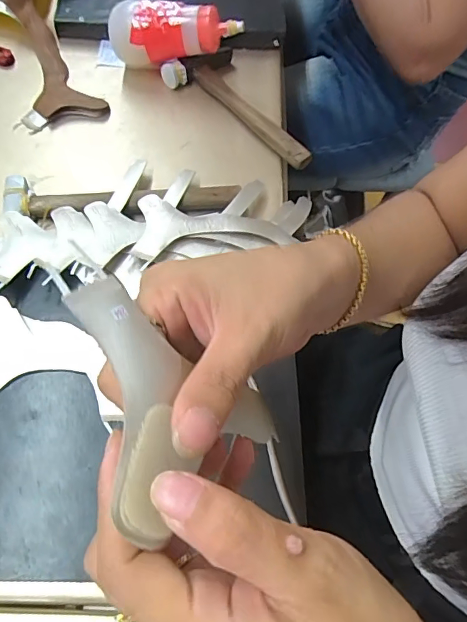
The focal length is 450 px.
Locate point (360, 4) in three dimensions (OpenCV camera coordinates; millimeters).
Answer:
(150, -362, 568)

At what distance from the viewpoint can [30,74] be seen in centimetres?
57.6

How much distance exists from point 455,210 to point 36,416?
360 millimetres

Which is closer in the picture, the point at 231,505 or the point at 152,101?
the point at 231,505

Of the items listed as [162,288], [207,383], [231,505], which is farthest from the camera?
[162,288]

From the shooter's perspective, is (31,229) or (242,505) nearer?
(242,505)

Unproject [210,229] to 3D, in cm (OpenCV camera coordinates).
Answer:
(-2.4, -8.1, 45.7)

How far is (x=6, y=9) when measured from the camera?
1.907 ft

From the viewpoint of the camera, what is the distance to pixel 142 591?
122 mm

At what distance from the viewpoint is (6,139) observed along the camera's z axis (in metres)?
0.53

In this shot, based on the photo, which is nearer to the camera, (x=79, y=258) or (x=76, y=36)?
(x=79, y=258)

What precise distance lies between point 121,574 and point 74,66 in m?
0.63

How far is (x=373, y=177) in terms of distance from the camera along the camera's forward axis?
2.706 feet

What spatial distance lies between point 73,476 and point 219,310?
251 mm

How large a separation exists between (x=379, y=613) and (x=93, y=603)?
294 mm

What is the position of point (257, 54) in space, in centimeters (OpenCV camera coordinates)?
(3.1, -33.6, 61.9)

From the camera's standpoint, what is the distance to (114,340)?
159mm

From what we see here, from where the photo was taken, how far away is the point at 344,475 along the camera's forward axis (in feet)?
1.29

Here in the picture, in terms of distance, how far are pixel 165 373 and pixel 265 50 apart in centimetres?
58.5

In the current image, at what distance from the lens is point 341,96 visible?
69.7 centimetres

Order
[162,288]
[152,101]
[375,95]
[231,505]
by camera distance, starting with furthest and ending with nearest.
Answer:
[375,95] > [152,101] > [162,288] > [231,505]

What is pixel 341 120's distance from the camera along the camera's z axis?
71.1cm

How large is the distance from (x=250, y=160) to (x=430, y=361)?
0.37 m
